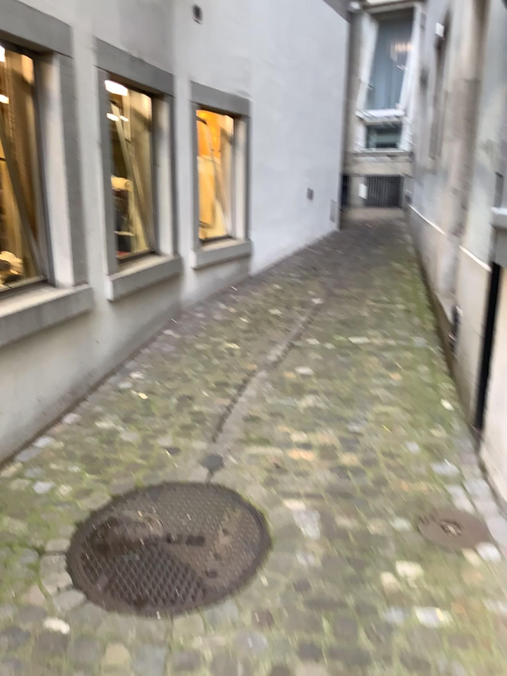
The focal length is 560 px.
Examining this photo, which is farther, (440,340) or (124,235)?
(440,340)

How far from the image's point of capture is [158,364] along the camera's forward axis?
369cm

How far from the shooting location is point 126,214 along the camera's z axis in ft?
12.0

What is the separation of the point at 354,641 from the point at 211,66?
4237 mm

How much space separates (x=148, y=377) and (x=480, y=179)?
2294 millimetres

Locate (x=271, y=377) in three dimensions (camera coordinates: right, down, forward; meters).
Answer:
(0.12, 0.30, 3.52)

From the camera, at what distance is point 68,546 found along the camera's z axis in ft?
6.81

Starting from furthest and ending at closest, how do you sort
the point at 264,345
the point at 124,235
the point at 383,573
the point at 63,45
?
the point at 264,345, the point at 124,235, the point at 63,45, the point at 383,573

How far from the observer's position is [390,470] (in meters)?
2.53

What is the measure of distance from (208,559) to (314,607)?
0.43 metres

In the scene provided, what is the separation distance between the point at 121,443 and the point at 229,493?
2.25ft

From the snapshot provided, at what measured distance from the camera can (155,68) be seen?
372 cm

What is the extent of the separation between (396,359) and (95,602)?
2.57m

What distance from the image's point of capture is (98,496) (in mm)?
2377

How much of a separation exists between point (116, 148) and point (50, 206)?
0.68m

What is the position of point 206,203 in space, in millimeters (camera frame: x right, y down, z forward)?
(-397, -1085, 4754)

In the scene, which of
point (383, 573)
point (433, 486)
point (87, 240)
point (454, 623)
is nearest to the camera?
point (454, 623)

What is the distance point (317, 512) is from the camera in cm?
225

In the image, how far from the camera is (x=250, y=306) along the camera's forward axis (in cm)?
493

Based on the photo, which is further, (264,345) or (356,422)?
(264,345)

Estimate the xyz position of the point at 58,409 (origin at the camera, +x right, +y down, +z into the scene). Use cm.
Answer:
(-102, 41, 293)

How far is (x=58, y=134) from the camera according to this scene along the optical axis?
9.27 ft

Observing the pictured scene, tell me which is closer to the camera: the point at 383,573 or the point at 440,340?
the point at 383,573
